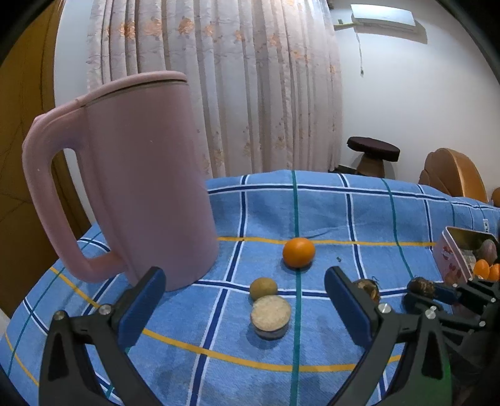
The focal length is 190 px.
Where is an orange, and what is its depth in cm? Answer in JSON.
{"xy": [299, 251], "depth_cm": 19.9}
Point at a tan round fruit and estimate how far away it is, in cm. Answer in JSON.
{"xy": [262, 286], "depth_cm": 17.0}
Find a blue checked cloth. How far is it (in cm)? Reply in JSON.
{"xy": [198, 351], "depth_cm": 12.7}
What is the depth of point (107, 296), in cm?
17.5
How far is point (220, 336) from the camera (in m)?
0.143
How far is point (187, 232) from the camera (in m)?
0.180
